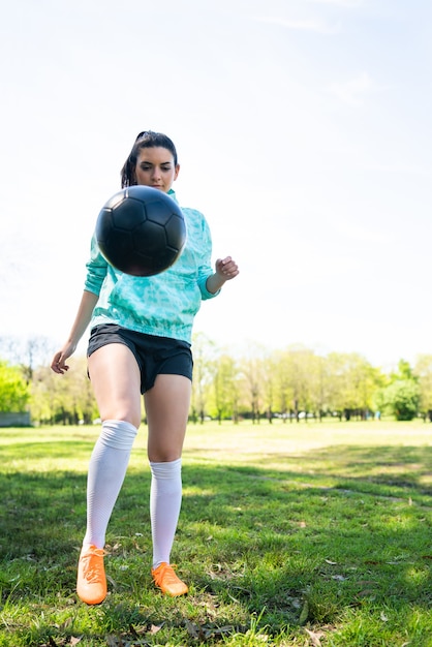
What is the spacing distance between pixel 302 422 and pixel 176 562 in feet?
207

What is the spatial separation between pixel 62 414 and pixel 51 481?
61.7 meters

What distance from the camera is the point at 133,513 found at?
5.55m

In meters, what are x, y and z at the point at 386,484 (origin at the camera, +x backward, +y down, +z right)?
(-8.98, 2.57, 2.72)

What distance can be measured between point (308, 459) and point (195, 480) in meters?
5.87

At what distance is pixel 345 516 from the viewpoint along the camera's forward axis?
562 centimetres

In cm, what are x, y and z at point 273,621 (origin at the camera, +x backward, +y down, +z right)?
(-269, 143, 27)

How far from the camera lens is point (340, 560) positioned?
3820 mm

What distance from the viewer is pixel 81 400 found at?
57656 mm

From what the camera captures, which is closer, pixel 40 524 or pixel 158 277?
pixel 158 277

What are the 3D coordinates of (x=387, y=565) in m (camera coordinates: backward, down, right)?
(-3.65, 1.58, 1.11)

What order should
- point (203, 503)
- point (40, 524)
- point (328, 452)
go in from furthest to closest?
point (328, 452) > point (203, 503) > point (40, 524)

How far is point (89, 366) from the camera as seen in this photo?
10.5 ft

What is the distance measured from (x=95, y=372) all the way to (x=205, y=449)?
16.8 meters

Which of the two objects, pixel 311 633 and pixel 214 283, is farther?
pixel 214 283

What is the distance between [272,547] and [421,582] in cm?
113

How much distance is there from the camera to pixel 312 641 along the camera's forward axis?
8.23ft

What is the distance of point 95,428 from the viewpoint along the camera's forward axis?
43.2 metres

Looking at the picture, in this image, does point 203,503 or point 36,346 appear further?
point 36,346

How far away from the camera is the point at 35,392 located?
60031 mm

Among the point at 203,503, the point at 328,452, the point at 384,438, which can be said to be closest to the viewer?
the point at 203,503

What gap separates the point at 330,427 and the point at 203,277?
41.3 metres

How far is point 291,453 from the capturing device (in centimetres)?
1630
